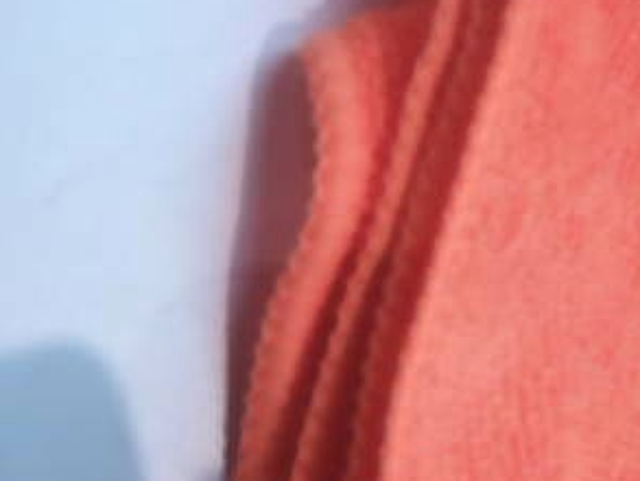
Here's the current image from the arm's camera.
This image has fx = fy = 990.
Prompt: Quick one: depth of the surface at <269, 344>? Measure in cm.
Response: 11.2 cm.

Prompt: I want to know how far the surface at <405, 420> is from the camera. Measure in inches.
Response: Somewhere near 4.0 in.

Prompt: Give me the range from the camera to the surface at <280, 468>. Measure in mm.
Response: It's about 110 mm away.

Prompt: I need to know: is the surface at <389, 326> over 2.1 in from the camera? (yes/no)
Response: Yes.

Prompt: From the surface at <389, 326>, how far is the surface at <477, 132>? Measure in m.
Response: Just about 0.022 m.

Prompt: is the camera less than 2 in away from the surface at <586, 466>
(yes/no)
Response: No.

